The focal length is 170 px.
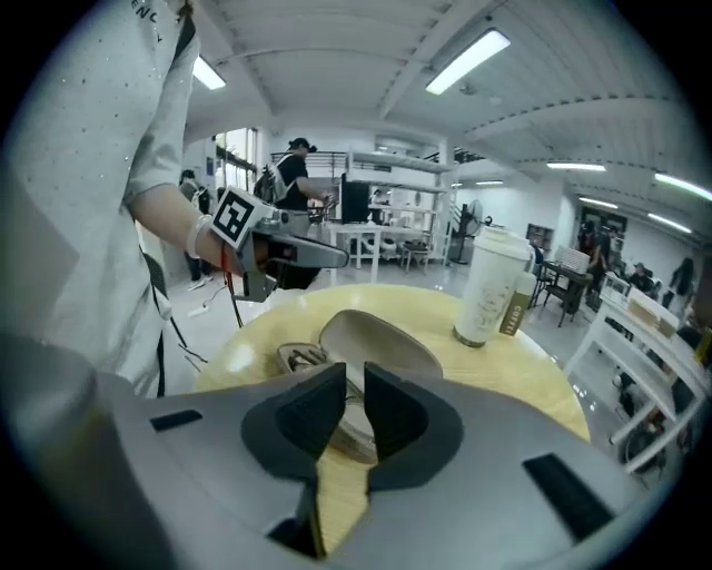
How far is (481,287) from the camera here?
0.705 ft

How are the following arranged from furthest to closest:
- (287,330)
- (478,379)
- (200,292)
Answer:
(200,292) > (287,330) > (478,379)

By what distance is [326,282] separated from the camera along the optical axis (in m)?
2.31

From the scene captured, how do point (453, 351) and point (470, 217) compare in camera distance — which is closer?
point (453, 351)

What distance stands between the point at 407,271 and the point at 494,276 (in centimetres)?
246.1

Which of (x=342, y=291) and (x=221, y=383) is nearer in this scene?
(x=221, y=383)

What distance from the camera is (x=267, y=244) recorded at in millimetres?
227

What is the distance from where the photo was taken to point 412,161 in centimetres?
240.3

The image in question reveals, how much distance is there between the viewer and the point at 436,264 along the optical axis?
3.08m

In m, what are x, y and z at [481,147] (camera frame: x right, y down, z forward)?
(2.735, -2.924, 2.537)

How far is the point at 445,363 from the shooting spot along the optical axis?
0.23 metres

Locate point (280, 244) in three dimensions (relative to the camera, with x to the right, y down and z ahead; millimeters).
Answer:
(-106, -55, 228)

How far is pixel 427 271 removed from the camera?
2.72 metres

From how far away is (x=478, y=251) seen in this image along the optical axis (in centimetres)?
21.0

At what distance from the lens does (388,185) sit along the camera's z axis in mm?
2717

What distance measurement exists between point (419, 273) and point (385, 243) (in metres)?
0.77

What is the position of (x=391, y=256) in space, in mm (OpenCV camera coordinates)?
(619, -441, 2822)

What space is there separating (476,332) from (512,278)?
10.5cm

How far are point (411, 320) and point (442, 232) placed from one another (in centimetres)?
357.8

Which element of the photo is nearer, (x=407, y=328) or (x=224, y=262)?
(x=224, y=262)

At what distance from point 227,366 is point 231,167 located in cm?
644.3

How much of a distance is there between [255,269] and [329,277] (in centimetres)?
222.9

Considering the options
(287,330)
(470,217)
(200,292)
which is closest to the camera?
(287,330)
